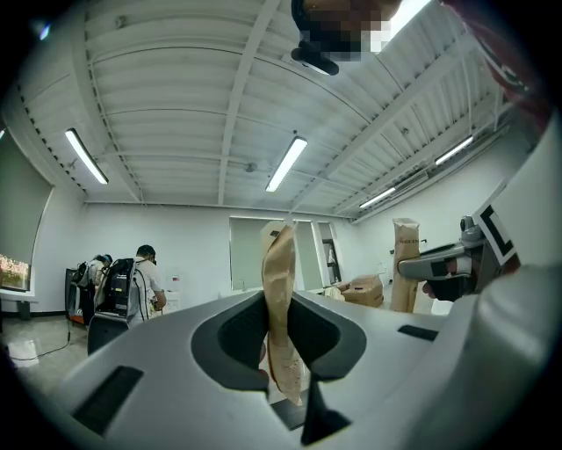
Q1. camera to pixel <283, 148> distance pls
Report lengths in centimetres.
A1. 194.1cm.

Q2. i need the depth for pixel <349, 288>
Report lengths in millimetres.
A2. 2670mm.

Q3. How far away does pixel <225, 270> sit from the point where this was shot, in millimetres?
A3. 2659mm.

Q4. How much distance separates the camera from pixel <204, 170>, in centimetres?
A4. 208.7cm.

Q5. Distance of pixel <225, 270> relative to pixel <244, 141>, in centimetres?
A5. 247.4cm.

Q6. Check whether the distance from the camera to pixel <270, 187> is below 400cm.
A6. Yes.

